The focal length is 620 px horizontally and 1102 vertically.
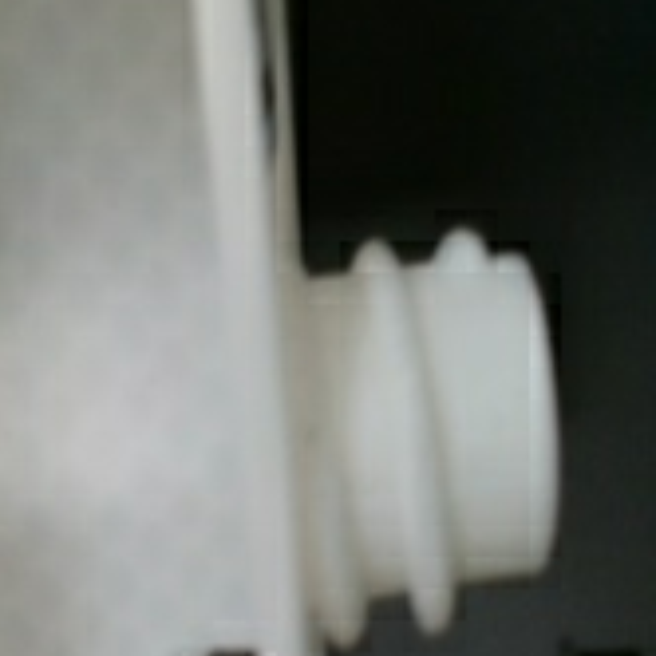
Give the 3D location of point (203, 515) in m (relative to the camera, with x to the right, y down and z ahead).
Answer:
(-0.020, 0.017, 0.103)

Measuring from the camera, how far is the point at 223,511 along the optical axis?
0.103 m

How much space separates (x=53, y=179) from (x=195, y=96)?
0.021 m

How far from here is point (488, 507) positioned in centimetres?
8.0

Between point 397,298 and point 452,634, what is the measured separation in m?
0.046

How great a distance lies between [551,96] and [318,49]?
0.036 metres

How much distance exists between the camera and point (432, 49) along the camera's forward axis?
9.3 centimetres

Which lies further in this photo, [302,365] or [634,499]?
[634,499]

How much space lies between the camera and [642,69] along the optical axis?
93mm

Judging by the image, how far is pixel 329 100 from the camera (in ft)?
0.310

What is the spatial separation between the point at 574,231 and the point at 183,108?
2.39 inches

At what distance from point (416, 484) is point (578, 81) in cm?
4.5

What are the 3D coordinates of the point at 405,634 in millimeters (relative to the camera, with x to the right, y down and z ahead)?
(14, 30, 109)

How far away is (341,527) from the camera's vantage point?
8.1 centimetres

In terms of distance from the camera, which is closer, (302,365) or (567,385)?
(302,365)

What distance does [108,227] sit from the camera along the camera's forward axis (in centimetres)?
9.5

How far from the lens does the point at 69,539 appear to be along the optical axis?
0.339 feet

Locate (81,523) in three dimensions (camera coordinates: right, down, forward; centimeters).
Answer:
(-3.9, 1.8, 10.3)

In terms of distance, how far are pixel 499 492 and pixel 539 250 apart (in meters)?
0.029

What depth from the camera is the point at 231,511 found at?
0.103m
